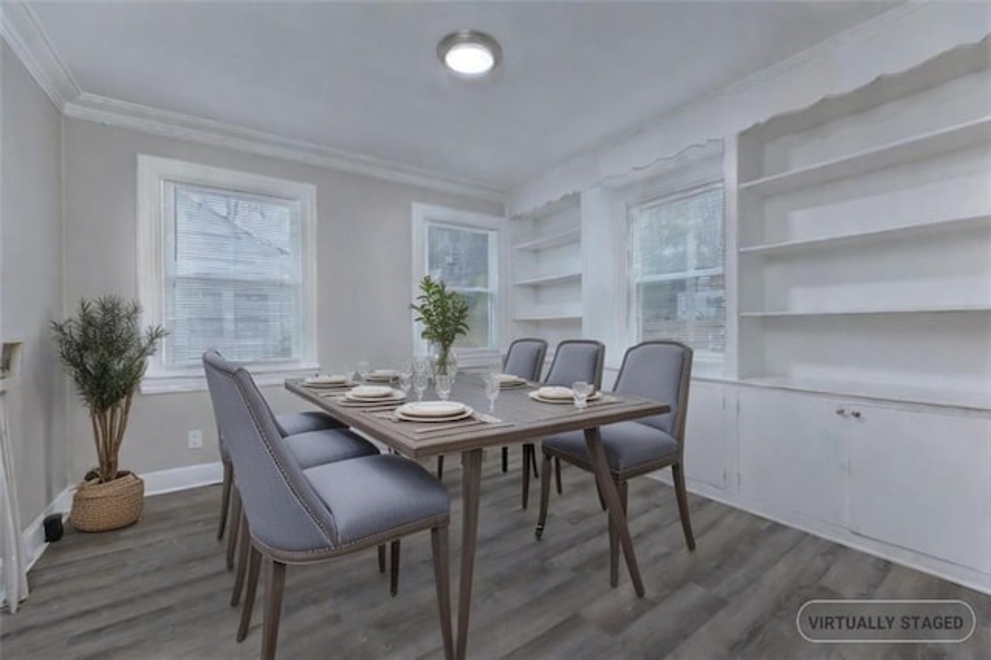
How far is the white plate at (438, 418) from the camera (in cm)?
151.4
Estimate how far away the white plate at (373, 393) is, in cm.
193.4
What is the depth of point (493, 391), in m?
1.81
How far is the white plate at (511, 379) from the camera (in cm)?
239.6
